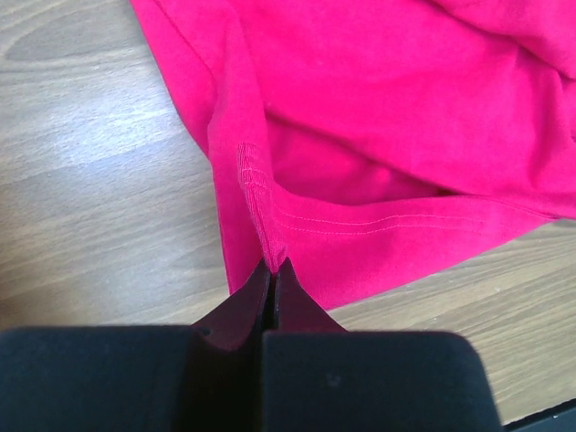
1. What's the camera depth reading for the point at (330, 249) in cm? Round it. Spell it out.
Twenty-four centimetres
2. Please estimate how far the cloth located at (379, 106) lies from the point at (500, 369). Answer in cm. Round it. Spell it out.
Twenty-six centimetres
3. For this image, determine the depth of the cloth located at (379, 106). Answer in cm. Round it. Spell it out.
Twenty-three centimetres
